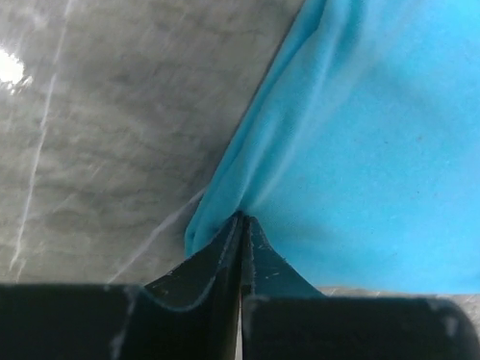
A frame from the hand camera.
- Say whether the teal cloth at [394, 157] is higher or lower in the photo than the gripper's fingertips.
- higher
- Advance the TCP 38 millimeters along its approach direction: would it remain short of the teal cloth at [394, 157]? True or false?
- false
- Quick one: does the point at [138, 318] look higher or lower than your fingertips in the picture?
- lower
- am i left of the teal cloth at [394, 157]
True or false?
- true
